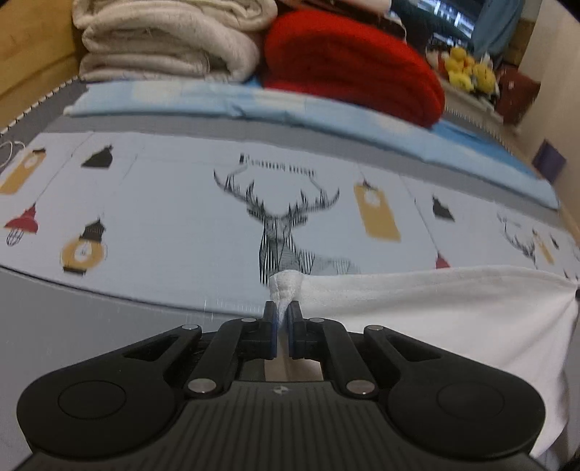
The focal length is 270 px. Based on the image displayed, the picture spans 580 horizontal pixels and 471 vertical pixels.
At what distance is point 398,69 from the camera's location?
575 millimetres

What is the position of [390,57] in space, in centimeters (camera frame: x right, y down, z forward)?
(28.0, -48.4, 54.9)

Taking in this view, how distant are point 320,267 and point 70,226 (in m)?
0.325

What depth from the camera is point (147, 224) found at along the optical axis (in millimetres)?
300

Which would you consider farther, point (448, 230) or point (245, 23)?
point (245, 23)

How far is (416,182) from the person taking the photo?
0.508m

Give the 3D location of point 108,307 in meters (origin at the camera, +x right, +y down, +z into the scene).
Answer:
(-0.175, 0.065, 0.224)

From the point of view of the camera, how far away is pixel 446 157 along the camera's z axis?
2.047 ft

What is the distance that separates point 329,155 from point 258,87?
33.8 centimetres

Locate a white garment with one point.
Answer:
[435,311]

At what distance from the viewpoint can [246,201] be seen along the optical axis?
1.179ft

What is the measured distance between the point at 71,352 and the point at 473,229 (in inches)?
26.08

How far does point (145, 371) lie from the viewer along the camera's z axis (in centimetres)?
6.1

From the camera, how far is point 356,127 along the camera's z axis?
1.881 feet

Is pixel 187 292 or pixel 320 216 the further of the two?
pixel 320 216

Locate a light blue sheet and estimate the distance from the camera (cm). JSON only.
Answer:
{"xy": [253, 105], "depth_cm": 52.6}

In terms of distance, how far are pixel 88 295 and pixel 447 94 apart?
1.596 m

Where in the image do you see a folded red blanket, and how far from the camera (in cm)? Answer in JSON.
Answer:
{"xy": [347, 61], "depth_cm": 57.4}

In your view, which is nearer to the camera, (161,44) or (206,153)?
(206,153)

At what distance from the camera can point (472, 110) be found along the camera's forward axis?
3.639ft
